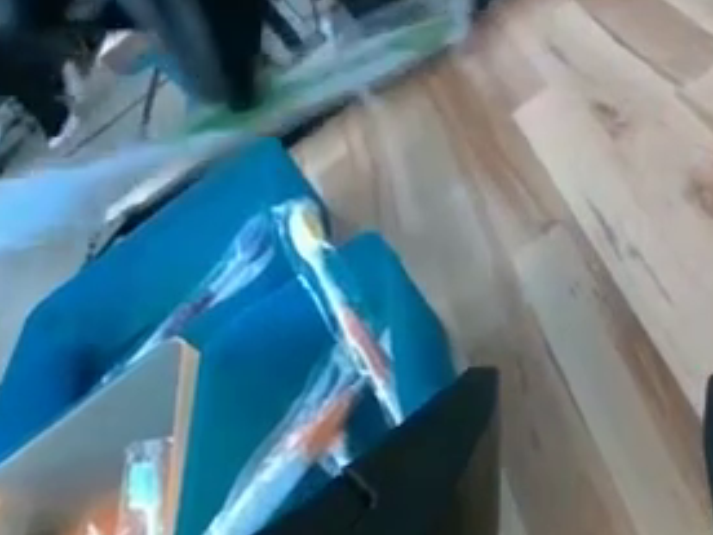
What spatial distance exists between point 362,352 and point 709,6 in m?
0.32

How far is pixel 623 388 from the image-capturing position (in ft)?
1.18

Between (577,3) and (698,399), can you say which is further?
(577,3)

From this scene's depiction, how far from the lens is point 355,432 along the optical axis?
0.41 metres

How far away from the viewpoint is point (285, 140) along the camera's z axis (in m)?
0.81

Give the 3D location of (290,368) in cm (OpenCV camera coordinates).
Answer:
(-3.5, 5.8, 50.0)

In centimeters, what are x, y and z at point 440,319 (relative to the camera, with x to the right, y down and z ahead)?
(4.9, 2.9, 47.9)

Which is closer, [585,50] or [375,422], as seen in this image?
[375,422]

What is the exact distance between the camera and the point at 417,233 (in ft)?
1.84

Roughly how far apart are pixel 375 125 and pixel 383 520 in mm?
670

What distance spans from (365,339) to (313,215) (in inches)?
3.32

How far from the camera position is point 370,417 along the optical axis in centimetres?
41.8

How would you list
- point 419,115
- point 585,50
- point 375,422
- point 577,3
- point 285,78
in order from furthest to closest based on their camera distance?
1. point 419,115
2. point 577,3
3. point 585,50
4. point 375,422
5. point 285,78

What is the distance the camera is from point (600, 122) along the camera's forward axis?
50.7 centimetres

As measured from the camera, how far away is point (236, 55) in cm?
27.7

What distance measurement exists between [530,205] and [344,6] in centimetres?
38.0

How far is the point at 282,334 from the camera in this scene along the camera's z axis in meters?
0.49

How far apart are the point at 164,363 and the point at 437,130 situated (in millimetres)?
264

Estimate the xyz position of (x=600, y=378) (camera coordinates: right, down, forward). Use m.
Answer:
(0.112, 0.051, 0.372)

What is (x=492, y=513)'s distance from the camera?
0.300 ft

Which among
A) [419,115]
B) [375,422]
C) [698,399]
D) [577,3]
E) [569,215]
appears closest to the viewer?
[698,399]

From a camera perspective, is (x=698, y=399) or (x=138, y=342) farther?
(x=138, y=342)

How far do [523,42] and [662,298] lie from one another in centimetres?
33.2
